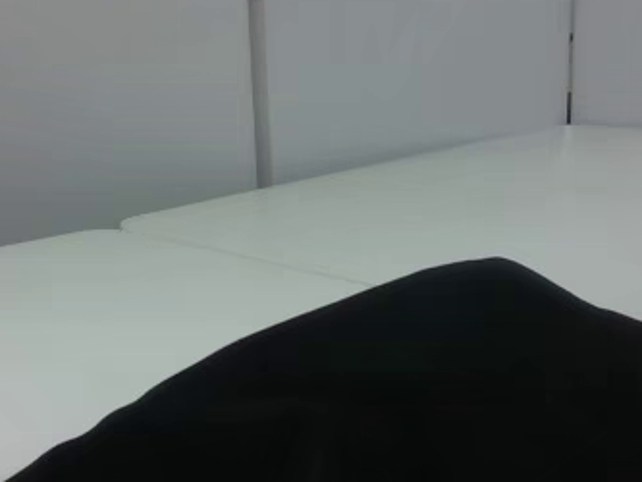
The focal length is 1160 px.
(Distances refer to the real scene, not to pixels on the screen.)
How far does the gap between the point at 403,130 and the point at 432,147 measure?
43 mm

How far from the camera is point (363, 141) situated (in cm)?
115.5

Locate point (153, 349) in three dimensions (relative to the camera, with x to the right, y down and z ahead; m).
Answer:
(-0.087, 0.057, 0.600)

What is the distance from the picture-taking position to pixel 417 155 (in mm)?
1196

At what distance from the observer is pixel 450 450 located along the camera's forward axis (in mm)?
436

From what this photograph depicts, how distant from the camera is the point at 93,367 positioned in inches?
22.65

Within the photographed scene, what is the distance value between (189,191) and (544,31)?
17.12 inches

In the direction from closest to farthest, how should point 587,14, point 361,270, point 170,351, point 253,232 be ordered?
point 170,351, point 361,270, point 253,232, point 587,14

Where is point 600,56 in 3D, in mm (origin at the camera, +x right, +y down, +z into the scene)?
(289, -191, 1248)

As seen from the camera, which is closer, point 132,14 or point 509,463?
point 509,463

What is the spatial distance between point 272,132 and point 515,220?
0.309 metres

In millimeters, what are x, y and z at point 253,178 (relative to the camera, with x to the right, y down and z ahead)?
(-63, -59, 1095)

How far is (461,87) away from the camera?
1.208 meters

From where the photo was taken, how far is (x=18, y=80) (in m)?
0.953

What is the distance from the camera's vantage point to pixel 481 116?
123.2cm

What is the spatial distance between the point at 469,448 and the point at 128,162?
643 millimetres

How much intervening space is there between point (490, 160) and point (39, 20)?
0.444m

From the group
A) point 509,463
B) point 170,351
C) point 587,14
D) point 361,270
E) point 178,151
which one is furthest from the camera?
point 587,14

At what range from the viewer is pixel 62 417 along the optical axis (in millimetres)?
509

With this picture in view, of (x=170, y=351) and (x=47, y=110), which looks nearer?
(x=170, y=351)

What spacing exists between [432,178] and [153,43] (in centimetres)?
27.6

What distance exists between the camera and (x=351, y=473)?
42.3cm

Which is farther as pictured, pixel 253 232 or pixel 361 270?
pixel 253 232
